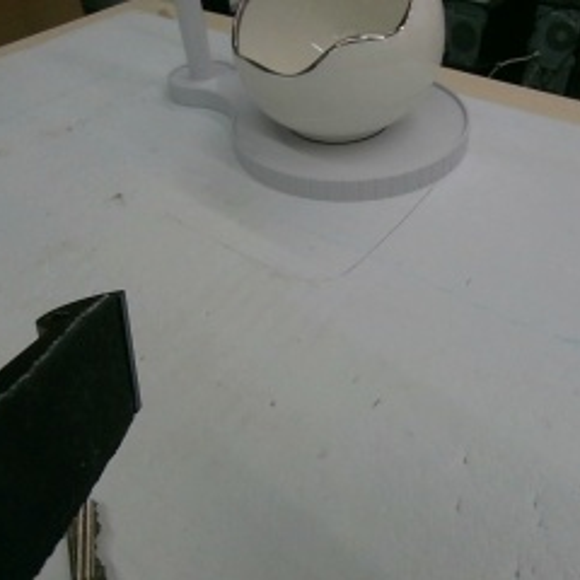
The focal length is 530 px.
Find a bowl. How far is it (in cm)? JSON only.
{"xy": [334, 56], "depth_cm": 28.1}
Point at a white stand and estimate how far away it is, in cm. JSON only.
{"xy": [385, 165], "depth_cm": 32.7}
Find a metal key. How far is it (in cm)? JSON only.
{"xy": [83, 535], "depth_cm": 18.5}
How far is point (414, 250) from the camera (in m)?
0.291
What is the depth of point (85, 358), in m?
0.077
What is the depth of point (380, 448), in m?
0.209
